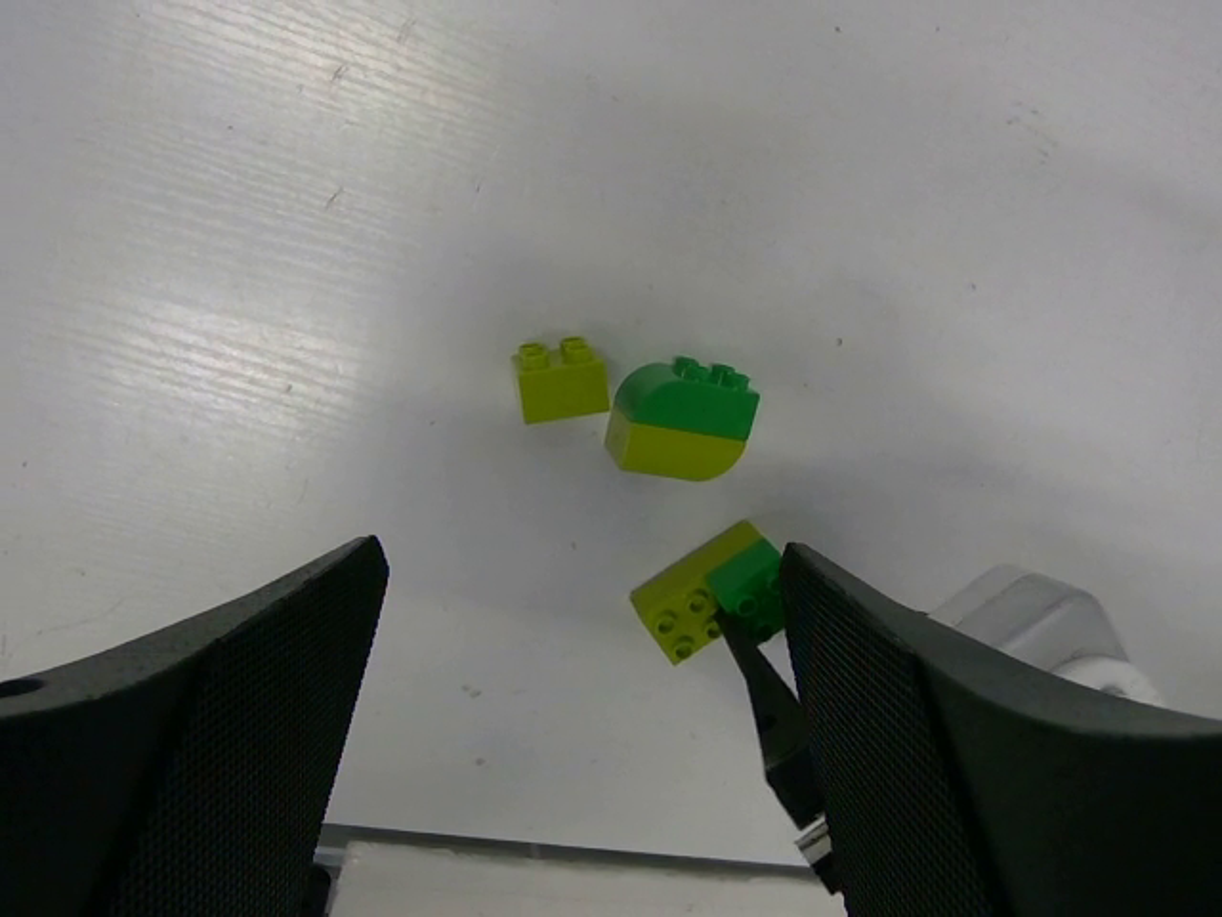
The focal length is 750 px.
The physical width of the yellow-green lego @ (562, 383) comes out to 3.2 centimetres.
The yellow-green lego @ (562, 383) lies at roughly 26.7 centimetres from the camera.
